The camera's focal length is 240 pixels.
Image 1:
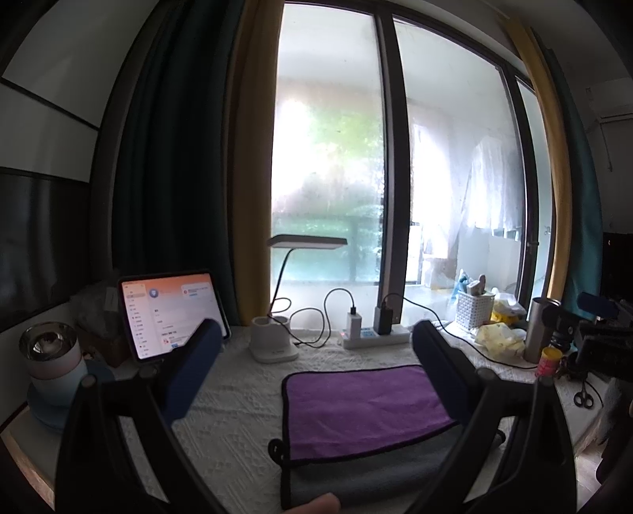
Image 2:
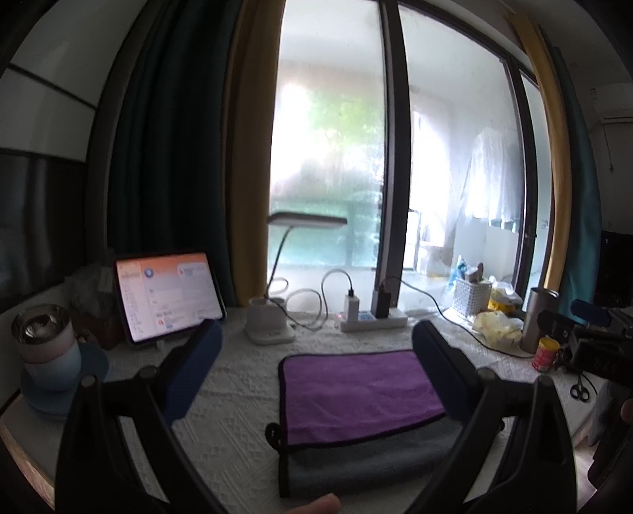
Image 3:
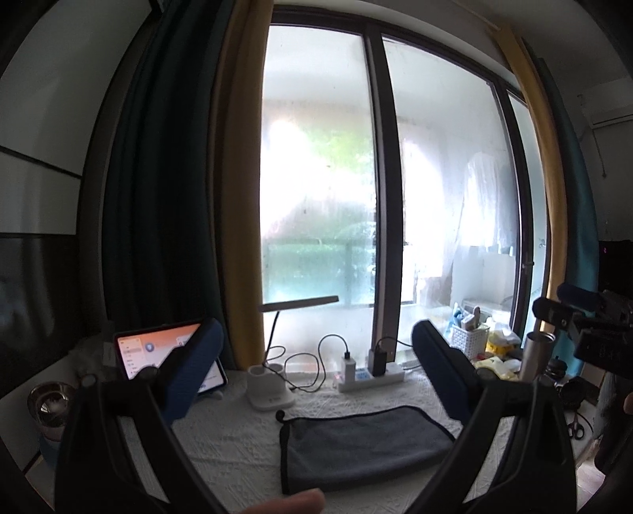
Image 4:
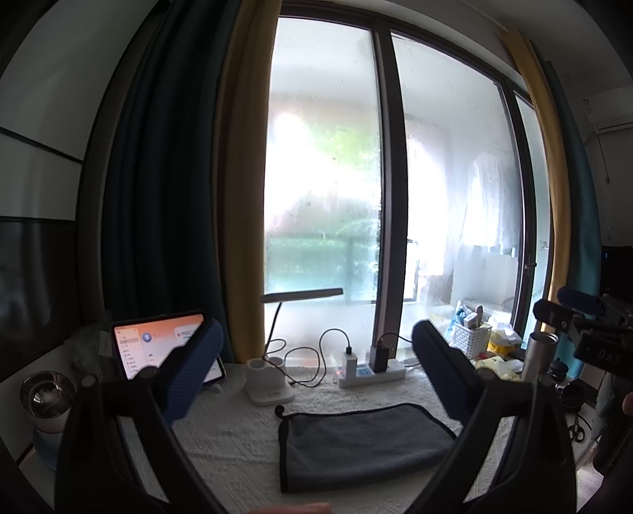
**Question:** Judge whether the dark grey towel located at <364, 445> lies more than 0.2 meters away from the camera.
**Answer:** Yes

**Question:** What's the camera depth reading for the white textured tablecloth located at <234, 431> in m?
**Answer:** Around 0.341 meters

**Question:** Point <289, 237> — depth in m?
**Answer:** Around 0.727 meters

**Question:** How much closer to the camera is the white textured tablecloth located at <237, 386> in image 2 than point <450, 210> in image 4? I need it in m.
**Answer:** 0.466 meters

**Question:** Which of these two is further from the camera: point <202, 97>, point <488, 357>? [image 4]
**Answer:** Point <488, 357>

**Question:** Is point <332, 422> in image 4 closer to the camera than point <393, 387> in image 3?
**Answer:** Yes

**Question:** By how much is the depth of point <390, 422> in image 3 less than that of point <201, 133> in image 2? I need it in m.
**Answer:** 0.065 meters

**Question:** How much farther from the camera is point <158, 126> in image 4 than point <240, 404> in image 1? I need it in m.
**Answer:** 0.113 meters

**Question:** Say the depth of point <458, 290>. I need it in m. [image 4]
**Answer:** Around 0.845 meters

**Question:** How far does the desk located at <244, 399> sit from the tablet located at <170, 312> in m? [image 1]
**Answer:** Around 0.247 meters

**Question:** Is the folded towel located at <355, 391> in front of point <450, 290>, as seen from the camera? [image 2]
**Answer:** Yes

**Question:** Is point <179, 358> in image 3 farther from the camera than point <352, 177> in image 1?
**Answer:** No

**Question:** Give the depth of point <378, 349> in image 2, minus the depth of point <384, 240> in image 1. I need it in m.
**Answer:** -0.300 meters

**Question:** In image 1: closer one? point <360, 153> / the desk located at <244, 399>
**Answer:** The desk located at <244, 399>

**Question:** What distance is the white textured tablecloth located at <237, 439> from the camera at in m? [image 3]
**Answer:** Around 0.338 meters

